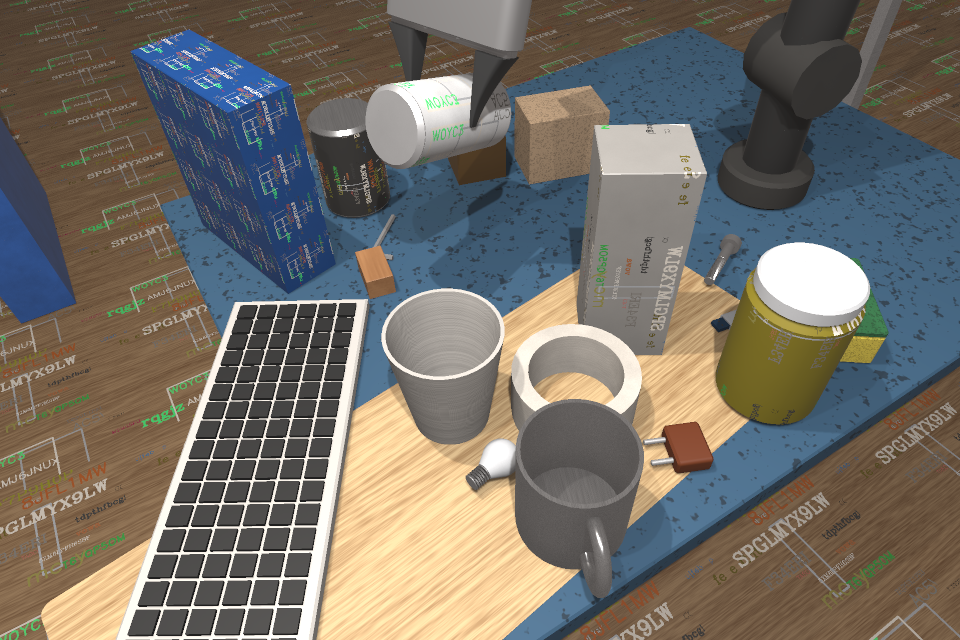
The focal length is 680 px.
How far does the camera sit from the box located at x=557, y=132 in cm?

Approximately 75.2cm

Depth of the jar located at x=791, y=331 from the viewer in cm?

Approximately 47.5cm

Which is farther away in this picture, the spot at pixel x=855, y=120 or the block located at x=375, y=272?

The spot at pixel x=855, y=120

Estimate how far from the lens the charger located at x=684, y=448 is. Answer in cm.

Approximately 52.4cm

Which would the camera see as farther away: the spot at pixel x=30, y=163 or the spot at pixel x=341, y=414?

The spot at pixel x=30, y=163

Is the spot at pixel x=750, y=162 at a shallower depth than the spot at pixel x=637, y=204?

No

Which one's nearer, the spot at pixel x=830, y=279 or the spot at pixel x=52, y=358?

The spot at pixel x=830, y=279

